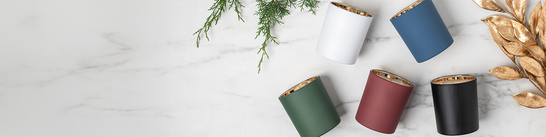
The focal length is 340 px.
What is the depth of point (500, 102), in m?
0.613
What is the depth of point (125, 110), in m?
0.679
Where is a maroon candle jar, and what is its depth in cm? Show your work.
Location: (383, 101)
Edges: (373, 129), (393, 74)
Apparent span = sqrt((393 - 373)**2 + (129 - 74)**2) = 59 px
True span ~ 9.6 cm
Distance from the camera = focal length * true span / apparent span = 340 * 9.6 / 59 = 55.3 cm
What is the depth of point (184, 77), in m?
0.653
